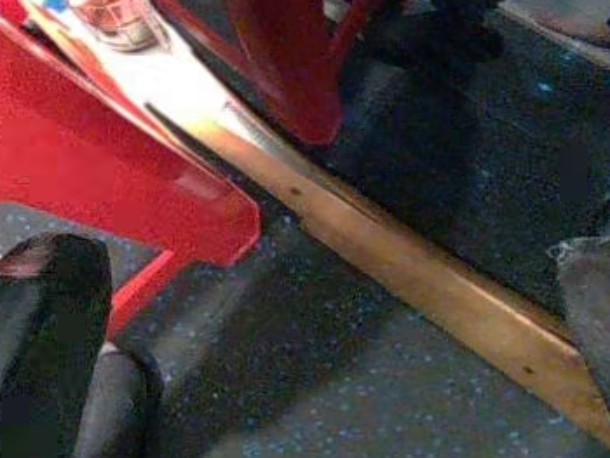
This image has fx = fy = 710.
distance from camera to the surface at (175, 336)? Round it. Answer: About 68 centimeters.
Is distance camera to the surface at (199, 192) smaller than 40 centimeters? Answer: No.
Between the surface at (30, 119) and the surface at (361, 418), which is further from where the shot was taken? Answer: The surface at (361, 418).
